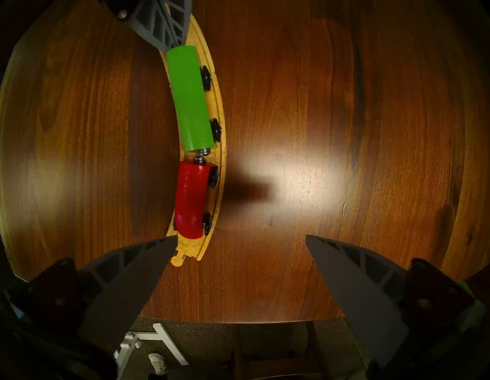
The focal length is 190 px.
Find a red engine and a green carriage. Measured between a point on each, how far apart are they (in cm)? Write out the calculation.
Red engine: pixel (190, 199), depth ≈ 13.5 cm
Green carriage: pixel (189, 97), depth ≈ 11.9 cm
Difference in the image plane ≈ 6.8 cm
Depth difference = 13.5 - 11.9 = 1.6 cm
Distance = sqrt(difference in the image plane^2 + depth difference^2) = sqrt(6.8^2 + 1.6^2) = 7.0 cm
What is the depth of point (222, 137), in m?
0.16
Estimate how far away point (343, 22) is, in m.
0.15
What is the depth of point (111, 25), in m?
0.14
